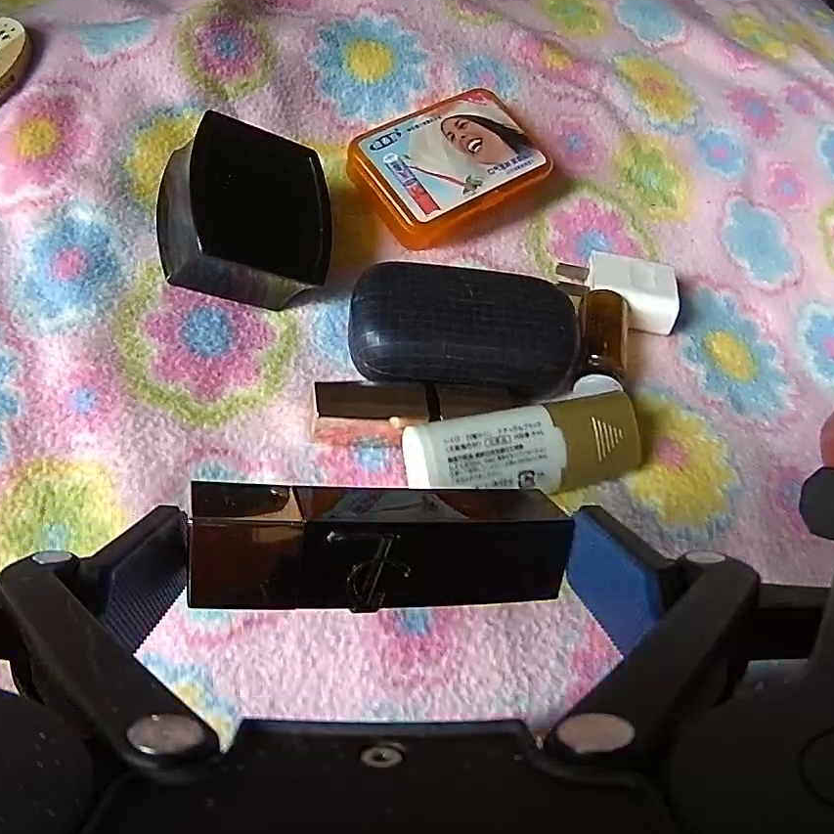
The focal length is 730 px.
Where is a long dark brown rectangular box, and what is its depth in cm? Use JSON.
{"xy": [378, 544], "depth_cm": 12.8}
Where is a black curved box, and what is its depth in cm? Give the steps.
Location: (246, 211)
Endpoints: (159, 189), (331, 235)
Size in pixels = sqrt((331 - 159)**2 + (235 - 189)**2) = 178 px
Real size ~ 6.8 cm
Depth = focal length * real size / size in pixels = 730 * 6.8 / 178 = 27.9 cm
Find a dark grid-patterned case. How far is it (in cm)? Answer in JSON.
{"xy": [461, 324], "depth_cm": 25.5}
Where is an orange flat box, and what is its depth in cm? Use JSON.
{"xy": [447, 167], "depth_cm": 30.9}
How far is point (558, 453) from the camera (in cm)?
23.3
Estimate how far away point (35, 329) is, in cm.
25.0
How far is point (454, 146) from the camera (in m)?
0.32
